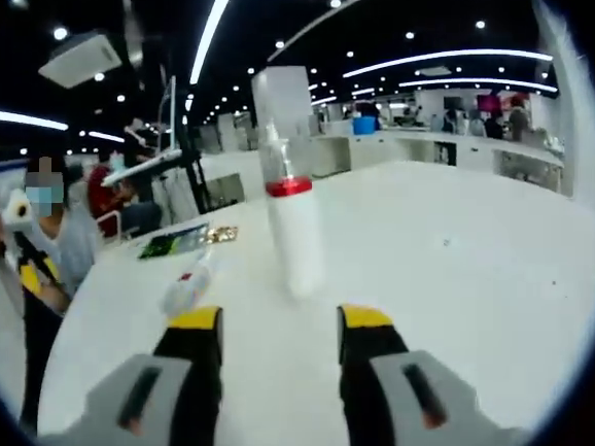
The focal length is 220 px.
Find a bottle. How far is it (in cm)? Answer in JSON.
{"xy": [293, 212], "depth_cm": 18.1}
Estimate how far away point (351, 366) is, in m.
0.062
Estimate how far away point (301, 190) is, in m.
0.177
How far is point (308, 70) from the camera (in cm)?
465.7
